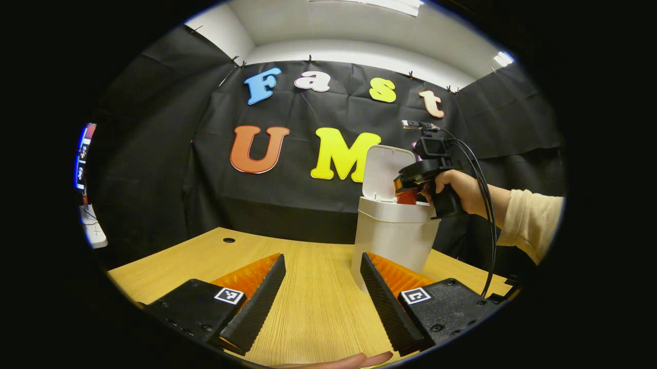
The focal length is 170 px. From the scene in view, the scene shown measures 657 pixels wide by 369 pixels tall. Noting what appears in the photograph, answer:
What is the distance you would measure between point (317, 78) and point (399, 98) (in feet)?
1.80

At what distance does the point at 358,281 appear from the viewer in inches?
14.74

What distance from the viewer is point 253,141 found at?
2.385ft

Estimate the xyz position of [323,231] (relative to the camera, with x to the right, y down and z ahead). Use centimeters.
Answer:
(-1.4, 23.0, 73.2)

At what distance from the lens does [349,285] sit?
369 mm

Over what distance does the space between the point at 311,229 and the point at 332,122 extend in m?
0.62

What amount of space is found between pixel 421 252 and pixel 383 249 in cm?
10.9

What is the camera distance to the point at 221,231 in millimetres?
629

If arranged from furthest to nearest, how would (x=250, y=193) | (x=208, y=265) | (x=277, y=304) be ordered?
(x=250, y=193)
(x=208, y=265)
(x=277, y=304)

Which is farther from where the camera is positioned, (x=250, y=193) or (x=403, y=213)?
(x=250, y=193)

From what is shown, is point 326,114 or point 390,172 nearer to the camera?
point 390,172

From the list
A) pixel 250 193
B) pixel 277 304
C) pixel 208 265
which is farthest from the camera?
pixel 250 193

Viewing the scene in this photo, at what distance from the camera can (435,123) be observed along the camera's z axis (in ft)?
2.64

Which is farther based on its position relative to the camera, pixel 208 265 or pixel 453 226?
pixel 453 226

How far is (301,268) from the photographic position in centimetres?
44.7

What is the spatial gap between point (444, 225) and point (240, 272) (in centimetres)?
99.7

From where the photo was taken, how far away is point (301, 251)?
22.99 inches

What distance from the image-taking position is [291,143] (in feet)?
2.50

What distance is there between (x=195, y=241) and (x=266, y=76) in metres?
1.08

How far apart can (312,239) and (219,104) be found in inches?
37.87

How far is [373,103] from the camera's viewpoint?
0.83 m

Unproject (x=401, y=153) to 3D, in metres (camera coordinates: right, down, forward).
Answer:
(0.247, -0.129, 0.487)

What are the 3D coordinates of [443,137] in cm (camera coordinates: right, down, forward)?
(72.1, -35.8, 77.5)
